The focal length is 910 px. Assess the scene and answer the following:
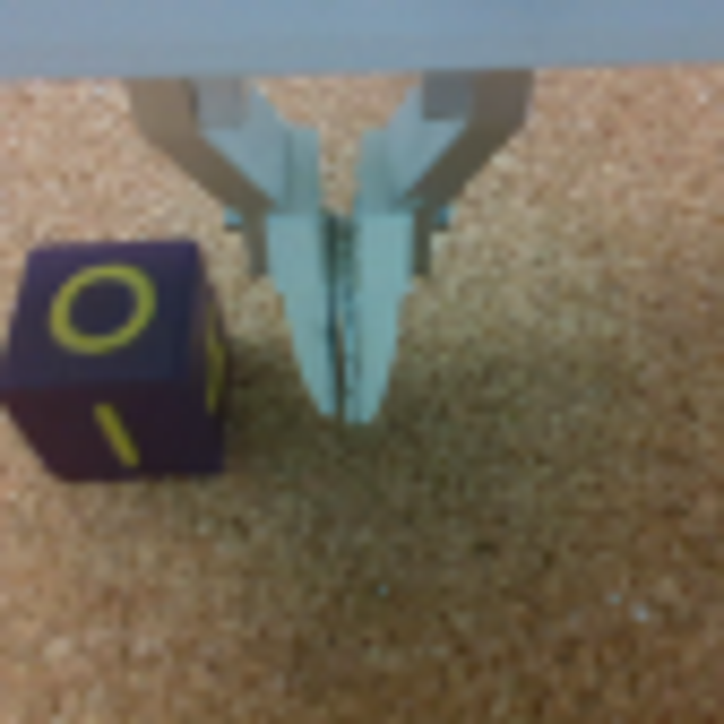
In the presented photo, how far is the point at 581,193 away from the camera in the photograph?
226mm

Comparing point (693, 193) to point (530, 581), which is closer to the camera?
point (530, 581)

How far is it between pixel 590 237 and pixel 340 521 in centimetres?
9.4

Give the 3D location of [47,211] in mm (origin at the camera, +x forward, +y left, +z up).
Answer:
(234, 83, 39)

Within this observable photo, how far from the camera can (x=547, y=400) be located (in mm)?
189

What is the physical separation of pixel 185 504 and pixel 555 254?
0.336 feet

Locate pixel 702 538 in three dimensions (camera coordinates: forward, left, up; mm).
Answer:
(168, -61, -32)

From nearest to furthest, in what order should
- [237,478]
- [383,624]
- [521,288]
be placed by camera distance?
[383,624] → [237,478] → [521,288]

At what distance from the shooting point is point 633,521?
17.1 cm

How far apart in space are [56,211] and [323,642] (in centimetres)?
13.5

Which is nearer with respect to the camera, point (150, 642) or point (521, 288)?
point (150, 642)

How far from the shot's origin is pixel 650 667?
0.155 m

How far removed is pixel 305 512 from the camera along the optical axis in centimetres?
17.7

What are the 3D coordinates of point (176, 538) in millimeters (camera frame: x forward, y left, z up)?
(176, 37, -34)

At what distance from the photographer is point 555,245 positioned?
0.707 ft

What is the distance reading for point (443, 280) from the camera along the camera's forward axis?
0.211 metres

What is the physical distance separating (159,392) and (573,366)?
8.7 centimetres

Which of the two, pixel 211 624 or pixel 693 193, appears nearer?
pixel 211 624

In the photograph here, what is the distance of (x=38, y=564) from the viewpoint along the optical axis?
0.174 metres

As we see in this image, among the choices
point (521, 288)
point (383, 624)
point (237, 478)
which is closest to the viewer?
point (383, 624)

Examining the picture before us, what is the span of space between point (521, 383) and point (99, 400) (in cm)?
8.6

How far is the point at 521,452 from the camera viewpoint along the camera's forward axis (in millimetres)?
182

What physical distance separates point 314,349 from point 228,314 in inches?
1.87
